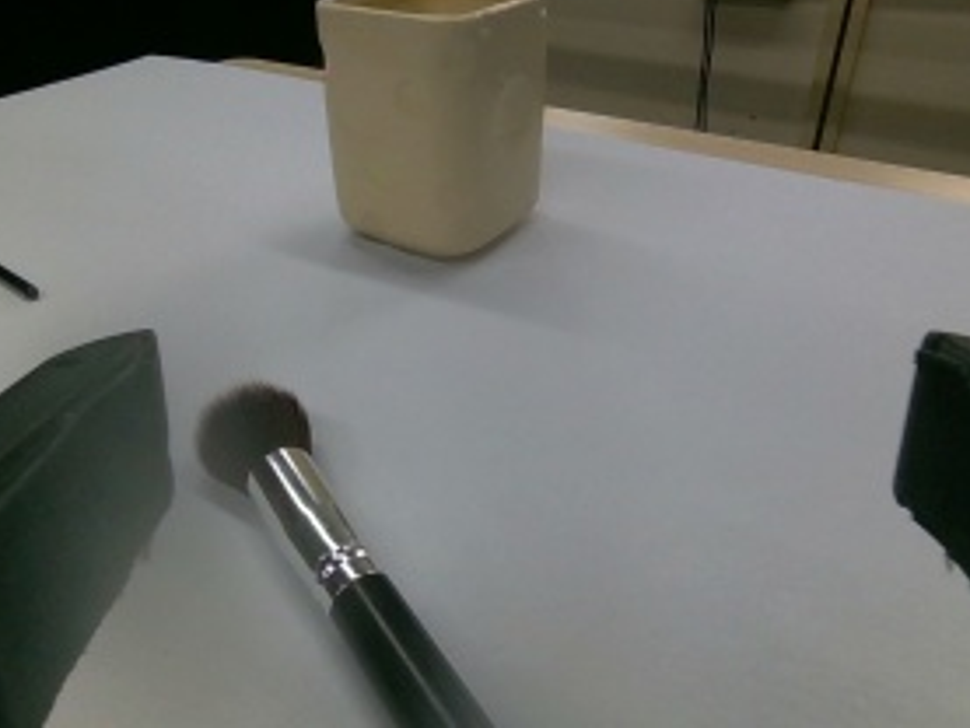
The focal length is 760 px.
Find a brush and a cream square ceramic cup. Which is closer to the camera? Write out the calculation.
Brush: pixel (253, 428), depth: about 22.0 cm
Cream square ceramic cup: pixel (432, 40), depth: about 29.3 cm
Depths: 22.0 < 29.3
Closer: brush
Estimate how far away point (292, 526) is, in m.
0.20
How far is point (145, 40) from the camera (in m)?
1.06
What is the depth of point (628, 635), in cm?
18.5
